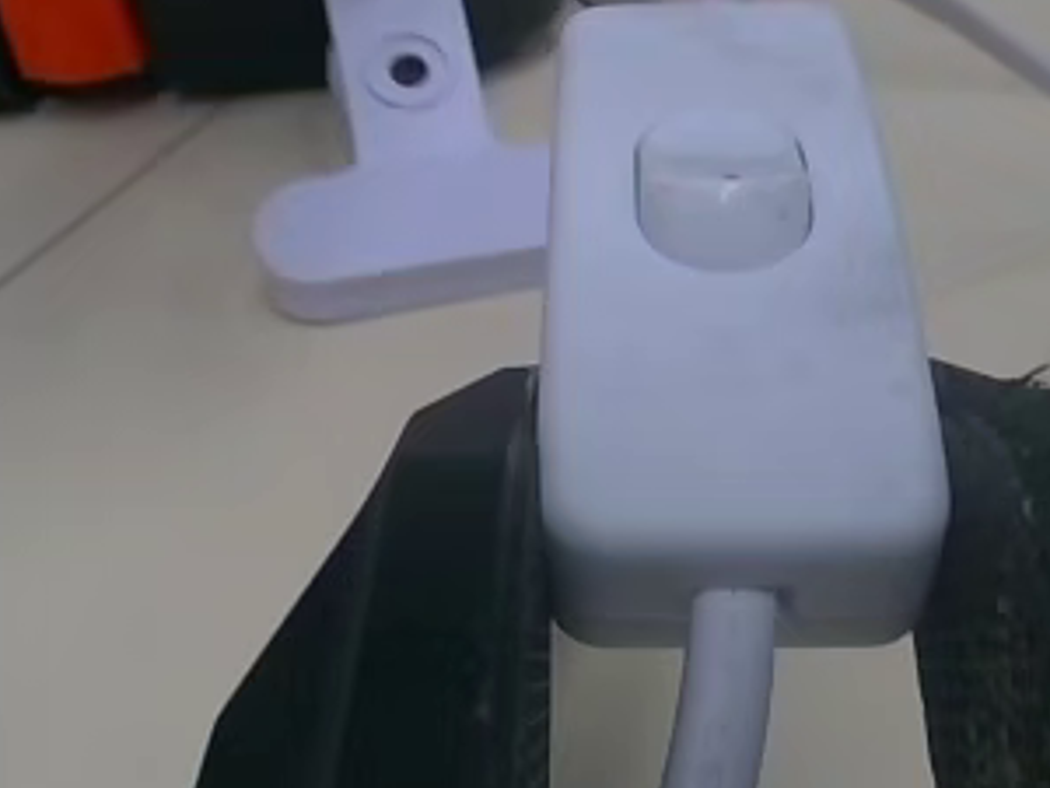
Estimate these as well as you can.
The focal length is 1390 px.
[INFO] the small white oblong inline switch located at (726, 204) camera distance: 9.1 cm
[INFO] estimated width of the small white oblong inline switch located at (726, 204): 1.2 cm
